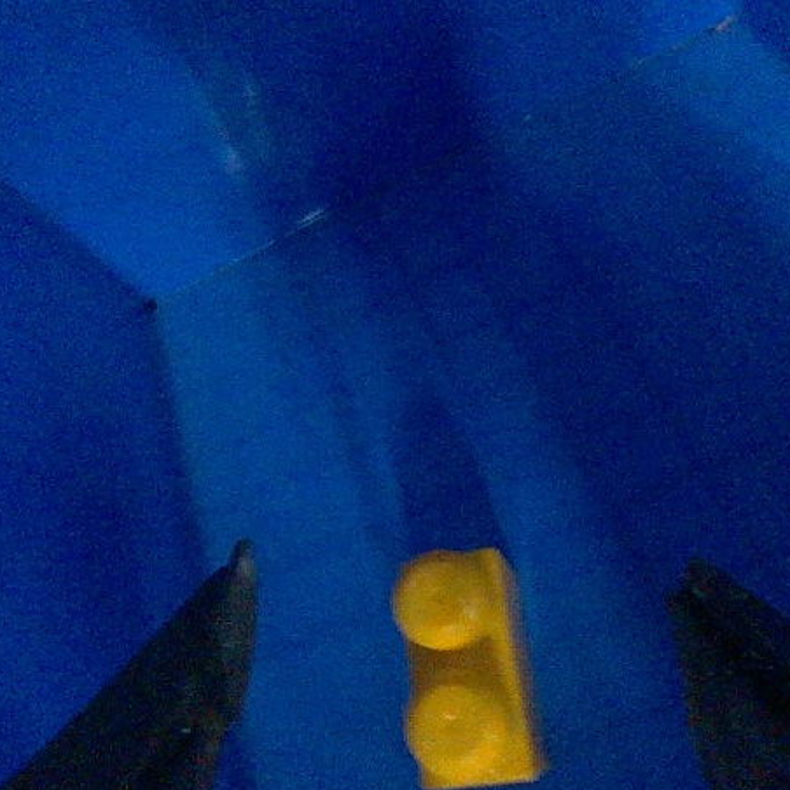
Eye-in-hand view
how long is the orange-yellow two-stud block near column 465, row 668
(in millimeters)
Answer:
65 millimeters.
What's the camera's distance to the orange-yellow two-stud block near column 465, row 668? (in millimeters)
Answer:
196 millimeters.
